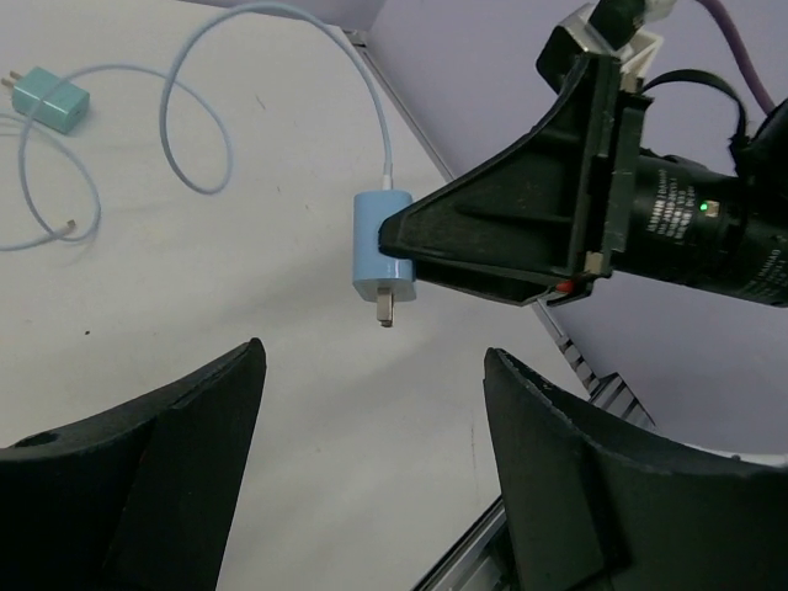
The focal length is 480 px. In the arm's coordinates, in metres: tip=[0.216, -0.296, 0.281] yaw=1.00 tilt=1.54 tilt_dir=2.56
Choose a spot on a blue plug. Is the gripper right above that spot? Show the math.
Blue plug: pixel (384, 280)
Spot straight below the gripper: (171, 521)
Gap right in the image ≈ 0.019 m
Gap up in the image ≈ 0.059 m
Image right, in the arm's axes = (cos(yaw), sin(yaw)) = (cos(1.00), sin(1.00)) = (0.540, 0.841)
Image up, in the arm's axes = (-sin(yaw), cos(yaw)) = (-0.841, 0.540)
Move = gap right × image right + gap up × image up = 0.019 × (0.540, 0.841) + 0.059 × (-0.841, 0.540) = (-0.039, 0.048) m
New position = tip + move = (0.216, -0.296) + (-0.039, 0.048) = (0.177, -0.248) m
Length of the move = √((-0.039)² + 0.048²) = 0.062 m
Lined up (within 0.02 m)? 0.062 ≥ 0.02, so no
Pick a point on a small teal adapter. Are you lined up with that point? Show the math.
Small teal adapter: pixel (64, 107)
Spot straight below the gripper: (171, 521)
Gap right in the image ≈ -0.183 m
Gap up in the image ≈ 0.296 m
Image right, in the arm's axes = (cos(yaw), sin(yaw)) = (cos(1.00), sin(1.00)) = (0.540, 0.841)
Image up, in the arm's axes = (-sin(yaw), cos(yaw)) = (-0.841, 0.540)
Move = gap right × image right + gap up × image up = -0.183 × (0.540, 0.841) + 0.296 × (-0.841, 0.540) = (-0.348, 0.006) m
New position = tip + move = (0.216, -0.296) + (-0.348, 0.006) = (-0.132, -0.290) m
Length of the move = √((-0.348)² + 0.006²) = 0.348 m
Lined up (within 0.02 m)? 0.348 ≥ 0.02, so no
